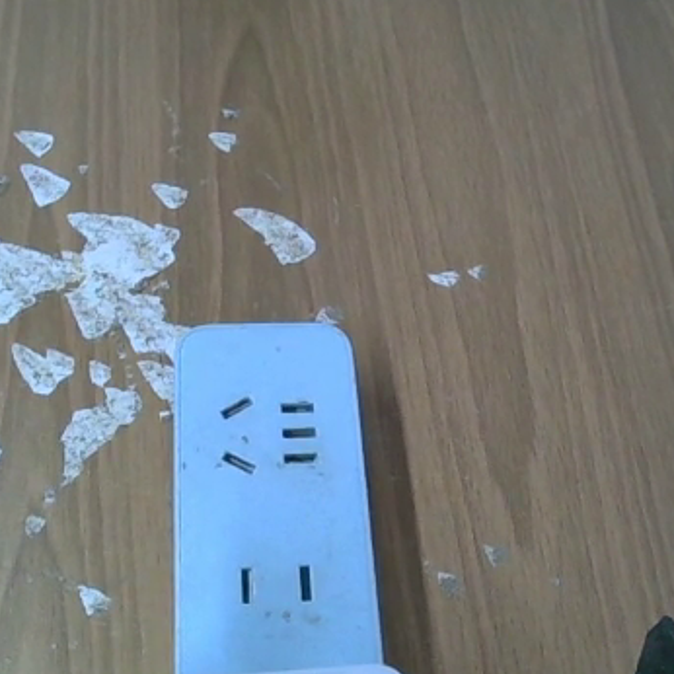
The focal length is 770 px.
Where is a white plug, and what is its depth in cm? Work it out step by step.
Pixel: (273, 513)
Endpoints: (175, 503), (364, 490)
Apparent size = √((364 − 175)² + (503 − 490)²) = 189 px
True size ≈ 4.3 cm
Distance from the camera = focal length × true size / apparent size = 770 × 4.3 / 189 = 17.5 cm
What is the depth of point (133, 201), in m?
0.23
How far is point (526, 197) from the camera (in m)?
0.25
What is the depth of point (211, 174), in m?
0.24
